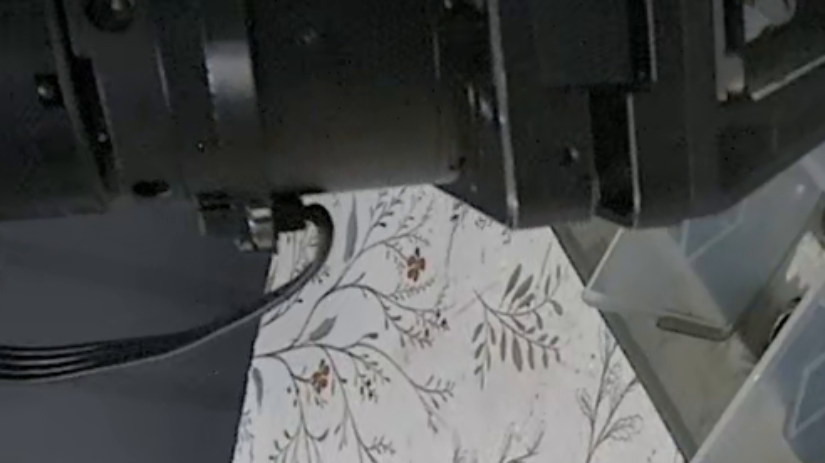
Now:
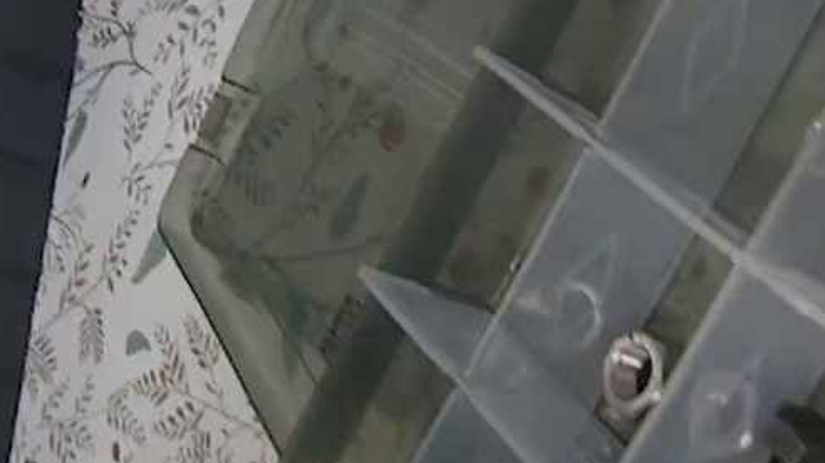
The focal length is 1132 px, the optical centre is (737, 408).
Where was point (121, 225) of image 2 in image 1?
out of view
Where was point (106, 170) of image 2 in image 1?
out of view
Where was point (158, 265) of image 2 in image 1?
out of view
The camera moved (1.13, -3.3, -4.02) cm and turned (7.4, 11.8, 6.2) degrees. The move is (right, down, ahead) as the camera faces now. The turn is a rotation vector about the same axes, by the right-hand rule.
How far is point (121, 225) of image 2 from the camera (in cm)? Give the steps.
Match in image 1: out of view, so can't triangulate
Depth ≈ 55.8 cm
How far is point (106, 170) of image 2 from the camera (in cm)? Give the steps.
Match in image 1: out of view, so can't triangulate
Depth ≈ 57.6 cm
